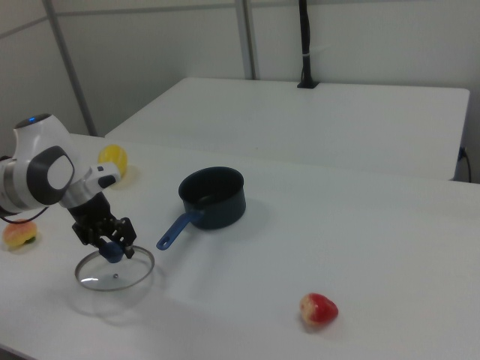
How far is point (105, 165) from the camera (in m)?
0.925
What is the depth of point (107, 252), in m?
1.024
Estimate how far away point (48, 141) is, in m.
0.802
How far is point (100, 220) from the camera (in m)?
0.939
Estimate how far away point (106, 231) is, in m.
0.950
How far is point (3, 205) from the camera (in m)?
0.772
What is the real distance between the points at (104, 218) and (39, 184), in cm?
20.2
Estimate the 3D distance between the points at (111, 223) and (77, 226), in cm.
9.7
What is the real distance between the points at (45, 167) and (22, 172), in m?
0.036
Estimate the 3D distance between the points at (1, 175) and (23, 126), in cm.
9.6
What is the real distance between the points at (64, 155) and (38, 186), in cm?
8.0
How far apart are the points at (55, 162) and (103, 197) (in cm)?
17.0
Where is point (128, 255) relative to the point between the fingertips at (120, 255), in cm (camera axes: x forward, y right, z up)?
-2.9, 2.5, 0.5
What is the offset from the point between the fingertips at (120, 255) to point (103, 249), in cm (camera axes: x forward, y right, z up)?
-0.5, -3.7, 1.4
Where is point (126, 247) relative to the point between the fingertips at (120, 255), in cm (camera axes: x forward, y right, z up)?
-3.9, 2.3, 2.3
